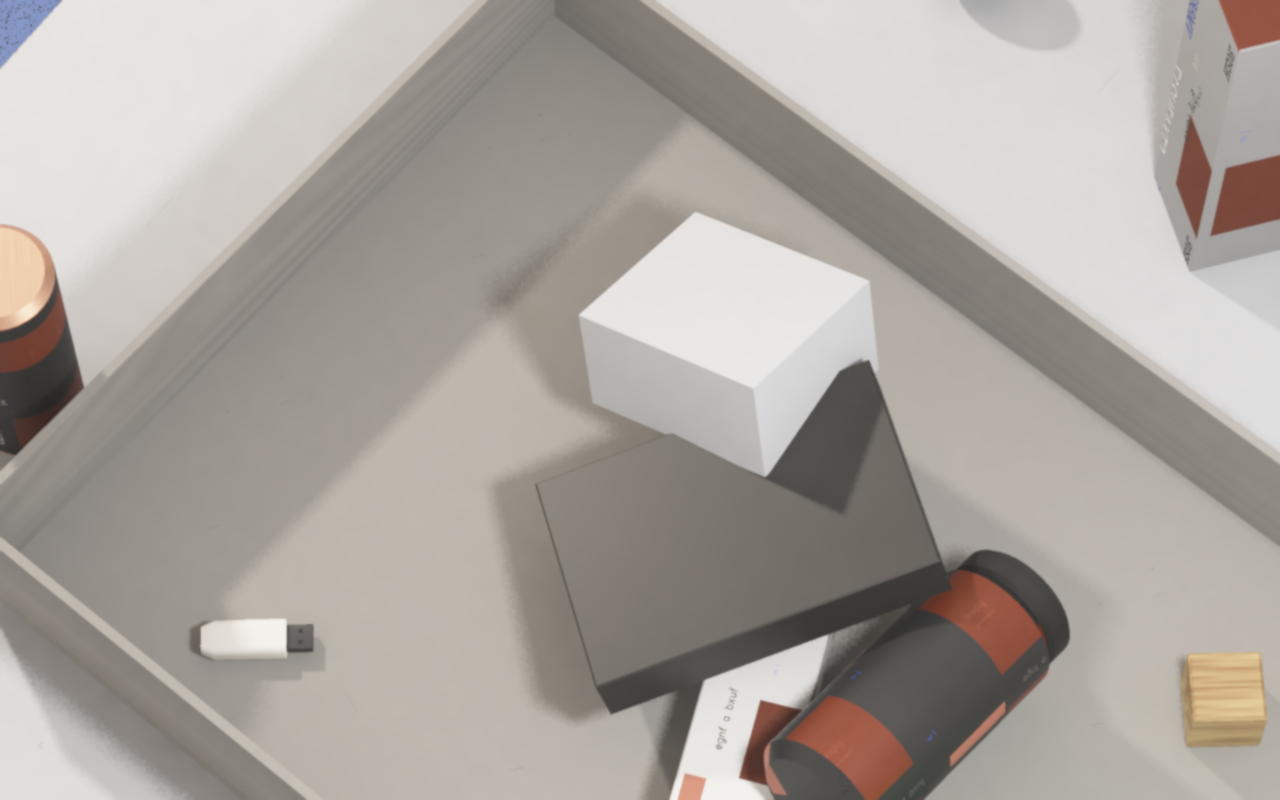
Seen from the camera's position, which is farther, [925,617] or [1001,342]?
[1001,342]

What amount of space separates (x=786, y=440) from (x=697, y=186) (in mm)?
194

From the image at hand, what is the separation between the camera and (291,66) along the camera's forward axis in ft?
7.225

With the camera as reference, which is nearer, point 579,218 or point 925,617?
point 925,617

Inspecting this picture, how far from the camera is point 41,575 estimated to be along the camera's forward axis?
2000mm

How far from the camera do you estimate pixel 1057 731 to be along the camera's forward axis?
2.045 meters

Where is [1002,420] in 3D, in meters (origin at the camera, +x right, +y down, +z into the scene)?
(0.167, 0.009, 2.114)

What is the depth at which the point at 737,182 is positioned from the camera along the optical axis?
217.0 cm

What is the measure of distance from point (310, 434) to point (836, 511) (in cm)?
26.5

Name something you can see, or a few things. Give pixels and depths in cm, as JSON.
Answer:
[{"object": "cube", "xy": [1223, 699], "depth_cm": 201.6}, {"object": "jar", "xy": [924, 689], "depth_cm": 196.0}]

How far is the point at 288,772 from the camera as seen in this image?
195.9 cm

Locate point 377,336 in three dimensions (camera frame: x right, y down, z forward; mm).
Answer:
(-122, -30, 2134)

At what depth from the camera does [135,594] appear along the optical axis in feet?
6.808

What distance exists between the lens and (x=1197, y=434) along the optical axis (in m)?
2.059

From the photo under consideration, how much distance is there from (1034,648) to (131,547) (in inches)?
16.38

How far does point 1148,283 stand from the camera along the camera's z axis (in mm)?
2149

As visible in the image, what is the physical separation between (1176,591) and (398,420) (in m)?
0.365
